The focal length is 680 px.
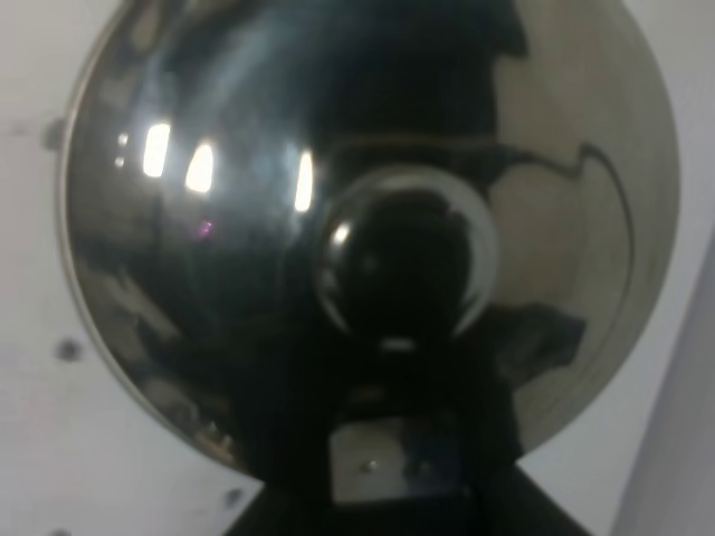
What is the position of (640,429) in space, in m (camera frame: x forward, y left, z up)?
(0.435, -0.178, -0.102)

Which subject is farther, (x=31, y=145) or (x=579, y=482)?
(x=579, y=482)

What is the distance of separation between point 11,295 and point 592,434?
33.0 centimetres

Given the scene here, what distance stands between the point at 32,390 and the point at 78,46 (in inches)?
5.08

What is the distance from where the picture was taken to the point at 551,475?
415 millimetres

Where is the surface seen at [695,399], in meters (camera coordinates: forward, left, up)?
(0.461, -0.225, -0.087)

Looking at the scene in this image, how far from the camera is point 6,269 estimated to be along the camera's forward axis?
24.3cm

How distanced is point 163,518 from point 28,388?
0.296 feet

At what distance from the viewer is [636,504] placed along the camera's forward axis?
1.591ft

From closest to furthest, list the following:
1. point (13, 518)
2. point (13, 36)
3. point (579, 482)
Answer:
point (13, 36) < point (13, 518) < point (579, 482)

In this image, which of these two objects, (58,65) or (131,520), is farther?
(131,520)

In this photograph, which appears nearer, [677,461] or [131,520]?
[131,520]

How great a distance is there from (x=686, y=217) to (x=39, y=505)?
35.1 centimetres

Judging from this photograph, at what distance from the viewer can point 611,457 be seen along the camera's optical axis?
1.428 ft

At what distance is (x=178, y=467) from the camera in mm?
302

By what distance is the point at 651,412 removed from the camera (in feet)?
1.430

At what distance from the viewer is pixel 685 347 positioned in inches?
17.38

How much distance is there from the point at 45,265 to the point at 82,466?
0.294 feet

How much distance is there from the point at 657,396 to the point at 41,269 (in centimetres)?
36.2

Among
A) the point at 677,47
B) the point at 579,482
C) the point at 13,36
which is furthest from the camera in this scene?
the point at 579,482

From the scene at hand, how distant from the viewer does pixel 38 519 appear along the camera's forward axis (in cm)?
28.3

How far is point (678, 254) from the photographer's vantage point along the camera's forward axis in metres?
0.391

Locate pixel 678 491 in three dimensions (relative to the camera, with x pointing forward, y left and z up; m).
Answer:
(0.477, -0.221, -0.155)
